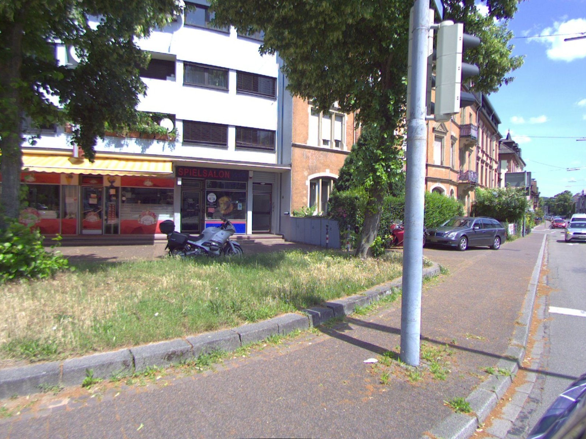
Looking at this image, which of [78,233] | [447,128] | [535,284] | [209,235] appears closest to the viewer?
[535,284]

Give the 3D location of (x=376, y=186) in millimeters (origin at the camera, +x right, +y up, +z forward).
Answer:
(3740, 1453, 16498)

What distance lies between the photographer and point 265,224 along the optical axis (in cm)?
1886

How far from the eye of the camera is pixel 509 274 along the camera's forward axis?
9524 millimetres

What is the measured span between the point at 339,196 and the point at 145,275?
10.2 meters

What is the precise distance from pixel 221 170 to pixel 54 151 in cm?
683

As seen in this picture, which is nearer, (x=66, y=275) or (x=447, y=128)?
(x=66, y=275)

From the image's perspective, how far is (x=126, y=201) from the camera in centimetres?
1608

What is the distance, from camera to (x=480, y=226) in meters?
16.3

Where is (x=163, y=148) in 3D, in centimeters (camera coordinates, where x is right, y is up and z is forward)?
(-591, 310, 1623)

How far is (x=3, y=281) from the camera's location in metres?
5.25

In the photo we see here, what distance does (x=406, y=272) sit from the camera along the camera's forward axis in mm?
7772

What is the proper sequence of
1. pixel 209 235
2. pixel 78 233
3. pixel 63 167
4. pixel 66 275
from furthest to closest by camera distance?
1. pixel 78 233
2. pixel 63 167
3. pixel 209 235
4. pixel 66 275

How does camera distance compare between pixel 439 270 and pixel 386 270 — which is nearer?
pixel 386 270

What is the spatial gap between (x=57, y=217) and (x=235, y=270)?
485 inches

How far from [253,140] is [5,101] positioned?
13.1 metres

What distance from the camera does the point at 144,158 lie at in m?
15.3

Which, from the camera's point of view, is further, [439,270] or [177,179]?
[177,179]

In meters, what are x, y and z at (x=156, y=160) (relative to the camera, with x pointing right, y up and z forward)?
(-5.91, 2.48, 15.47)

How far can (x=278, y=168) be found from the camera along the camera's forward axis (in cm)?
1803

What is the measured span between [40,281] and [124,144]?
38.2 feet

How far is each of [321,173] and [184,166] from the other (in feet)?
22.4

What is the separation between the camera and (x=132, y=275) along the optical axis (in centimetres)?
635
